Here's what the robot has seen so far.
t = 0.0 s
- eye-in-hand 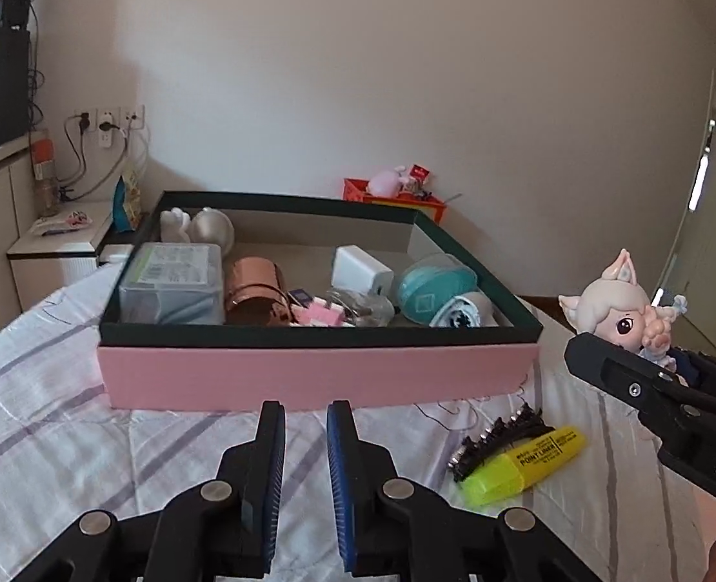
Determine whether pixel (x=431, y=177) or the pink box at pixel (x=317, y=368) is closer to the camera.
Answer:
The pink box at pixel (x=317, y=368).
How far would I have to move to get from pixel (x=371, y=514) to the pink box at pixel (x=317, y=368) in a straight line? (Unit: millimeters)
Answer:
~143 mm.
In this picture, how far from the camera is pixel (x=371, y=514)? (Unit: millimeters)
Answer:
~71 mm.
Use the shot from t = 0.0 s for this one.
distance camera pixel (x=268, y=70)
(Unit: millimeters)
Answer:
~1150 mm.
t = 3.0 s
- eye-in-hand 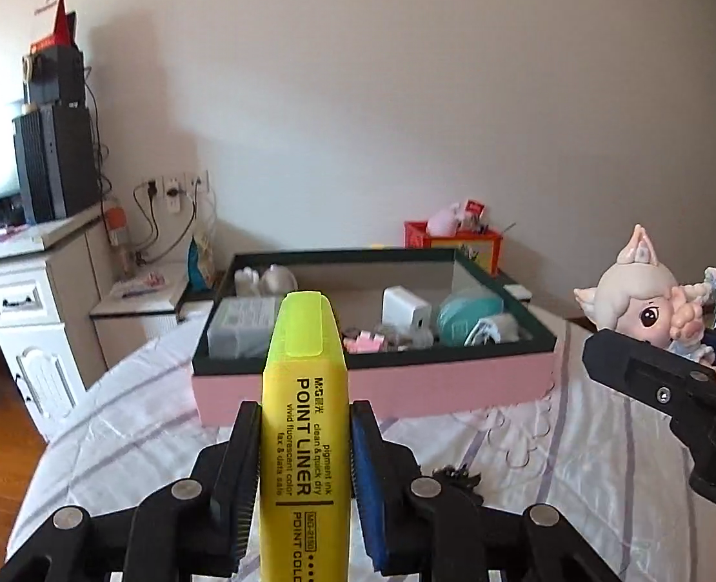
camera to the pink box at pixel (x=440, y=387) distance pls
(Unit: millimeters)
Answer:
~281 mm.
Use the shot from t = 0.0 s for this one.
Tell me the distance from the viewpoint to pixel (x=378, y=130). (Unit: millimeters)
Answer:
~1378 mm.
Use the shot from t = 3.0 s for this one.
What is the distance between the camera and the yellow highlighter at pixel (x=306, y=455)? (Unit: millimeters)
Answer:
~95 mm.
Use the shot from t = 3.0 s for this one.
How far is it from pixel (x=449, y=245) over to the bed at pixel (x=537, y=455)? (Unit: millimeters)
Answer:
~1161 mm.
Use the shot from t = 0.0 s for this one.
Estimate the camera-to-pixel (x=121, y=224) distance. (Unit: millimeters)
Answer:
~1050 mm.
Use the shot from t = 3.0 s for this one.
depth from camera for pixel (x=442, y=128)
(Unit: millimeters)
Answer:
~1410 mm.
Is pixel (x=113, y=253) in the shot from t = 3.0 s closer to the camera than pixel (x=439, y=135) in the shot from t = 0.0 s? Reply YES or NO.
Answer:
YES.
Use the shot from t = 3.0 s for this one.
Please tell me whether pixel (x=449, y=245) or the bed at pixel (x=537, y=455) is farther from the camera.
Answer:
Pixel (x=449, y=245).
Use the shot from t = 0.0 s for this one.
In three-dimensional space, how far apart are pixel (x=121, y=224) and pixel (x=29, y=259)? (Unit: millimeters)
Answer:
~316 mm.
